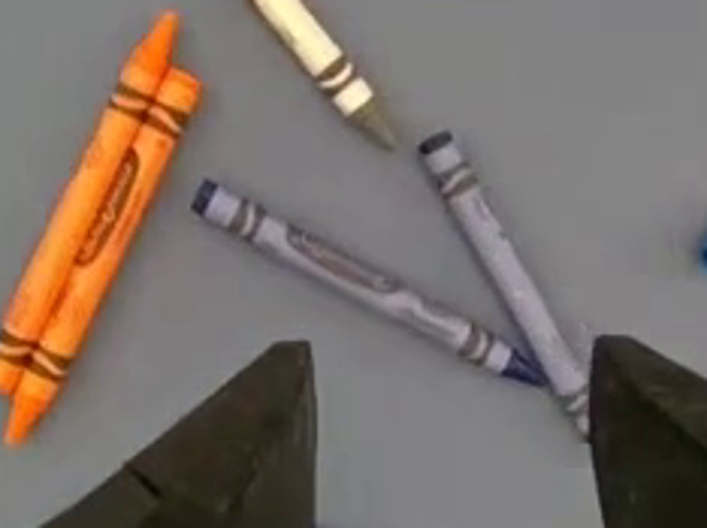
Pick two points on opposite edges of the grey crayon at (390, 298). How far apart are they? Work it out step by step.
True span ≈ 9.1 cm
Edges: (199, 195), (541, 380)
Span in pixels = sqrt((541 - 199)^2 + (380 - 195)^2) = 389 px
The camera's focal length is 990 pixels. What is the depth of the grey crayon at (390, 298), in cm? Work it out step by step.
Distance from the camera = focal length * true span / span in pixels = 990 * 9.1 / 389 = 23.2 cm
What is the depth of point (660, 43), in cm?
23.5
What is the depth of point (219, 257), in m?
0.227
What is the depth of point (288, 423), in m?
0.084
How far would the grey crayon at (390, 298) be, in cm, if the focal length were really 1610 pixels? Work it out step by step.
Distance from the camera = focal length * true span / span in pixels = 1610 * 9.1 / 389 = 37.7 cm
